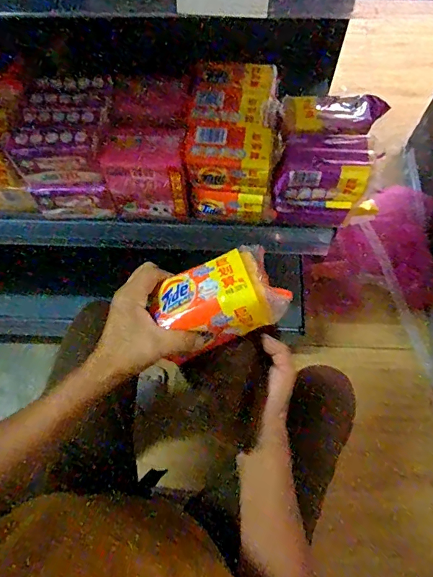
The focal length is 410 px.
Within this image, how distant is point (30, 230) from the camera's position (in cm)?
66.8

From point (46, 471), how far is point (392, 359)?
0.804 m

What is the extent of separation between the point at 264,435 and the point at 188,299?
15.9 cm

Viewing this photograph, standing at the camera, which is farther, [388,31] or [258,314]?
[388,31]

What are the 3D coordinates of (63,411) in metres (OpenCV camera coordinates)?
(-0.142, 0.114, 0.386)

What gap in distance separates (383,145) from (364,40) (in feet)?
1.137

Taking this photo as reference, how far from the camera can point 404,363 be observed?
95.2 centimetres

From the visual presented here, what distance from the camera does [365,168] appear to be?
0.511 m

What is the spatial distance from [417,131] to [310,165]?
0.855m

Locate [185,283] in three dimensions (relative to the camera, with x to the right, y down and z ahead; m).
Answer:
(-0.030, -0.004, 0.393)

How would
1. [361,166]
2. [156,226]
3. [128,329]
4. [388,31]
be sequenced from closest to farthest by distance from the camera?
[128,329] → [361,166] → [156,226] → [388,31]

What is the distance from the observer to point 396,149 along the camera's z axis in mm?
1262

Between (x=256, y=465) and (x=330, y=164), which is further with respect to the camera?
(x=330, y=164)

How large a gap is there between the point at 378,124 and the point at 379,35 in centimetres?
26.6

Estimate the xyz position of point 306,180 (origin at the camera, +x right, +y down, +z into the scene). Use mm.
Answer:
(116, -141, 538)

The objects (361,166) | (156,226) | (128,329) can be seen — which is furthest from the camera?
(156,226)

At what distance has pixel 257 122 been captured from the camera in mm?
542

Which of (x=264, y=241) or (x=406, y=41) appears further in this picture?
(x=406, y=41)

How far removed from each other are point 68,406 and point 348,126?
477 mm

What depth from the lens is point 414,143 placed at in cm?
120.1

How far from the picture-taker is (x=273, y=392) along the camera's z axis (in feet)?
1.381

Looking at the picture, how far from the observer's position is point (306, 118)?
1.758 ft

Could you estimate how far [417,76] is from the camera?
1318mm
